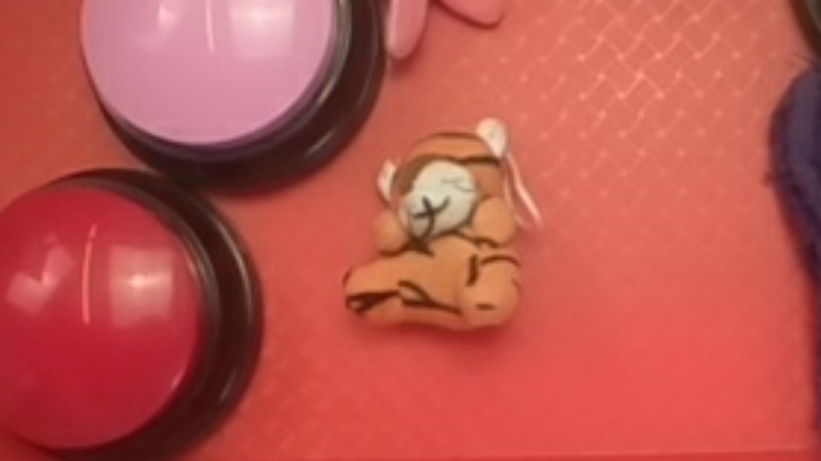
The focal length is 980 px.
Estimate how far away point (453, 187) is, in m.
0.253
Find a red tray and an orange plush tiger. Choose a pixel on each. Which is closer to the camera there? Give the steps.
Red tray: at (648, 391), depth ≈ 28.8 cm
Orange plush tiger: at (444, 270), depth ≈ 25.9 cm
Compare the depths: 25.9 < 28.8
Answer: orange plush tiger
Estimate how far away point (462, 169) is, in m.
0.258
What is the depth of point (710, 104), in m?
0.292
